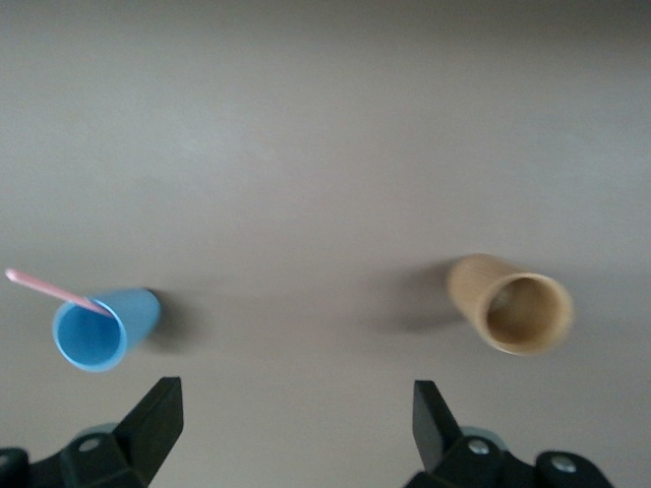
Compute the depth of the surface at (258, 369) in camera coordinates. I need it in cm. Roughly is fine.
52 cm.
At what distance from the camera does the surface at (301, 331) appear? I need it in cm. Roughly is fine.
51 cm.
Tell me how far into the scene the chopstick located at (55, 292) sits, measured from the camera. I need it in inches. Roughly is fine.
15 in.
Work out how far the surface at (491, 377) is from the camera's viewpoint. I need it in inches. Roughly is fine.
20 in.
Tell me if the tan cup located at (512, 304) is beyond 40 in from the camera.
No.
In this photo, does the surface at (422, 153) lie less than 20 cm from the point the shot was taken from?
No.
